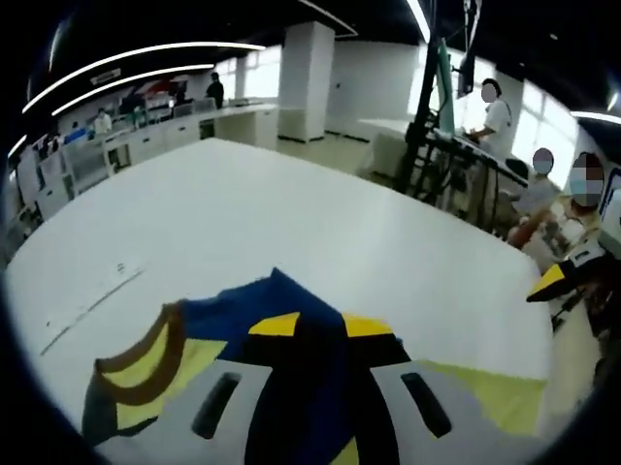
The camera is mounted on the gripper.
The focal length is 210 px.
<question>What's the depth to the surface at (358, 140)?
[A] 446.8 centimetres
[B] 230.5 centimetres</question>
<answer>[A]</answer>
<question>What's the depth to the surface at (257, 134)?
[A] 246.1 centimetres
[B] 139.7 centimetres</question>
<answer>[A]</answer>
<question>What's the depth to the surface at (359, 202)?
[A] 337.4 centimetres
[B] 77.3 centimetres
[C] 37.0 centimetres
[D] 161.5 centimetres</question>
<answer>[C]</answer>
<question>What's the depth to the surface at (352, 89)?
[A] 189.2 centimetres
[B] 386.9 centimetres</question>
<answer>[B]</answer>
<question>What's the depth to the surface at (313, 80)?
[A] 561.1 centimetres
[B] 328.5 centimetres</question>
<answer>[B]</answer>
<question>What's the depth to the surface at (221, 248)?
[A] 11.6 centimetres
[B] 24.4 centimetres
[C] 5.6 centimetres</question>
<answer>[B]</answer>
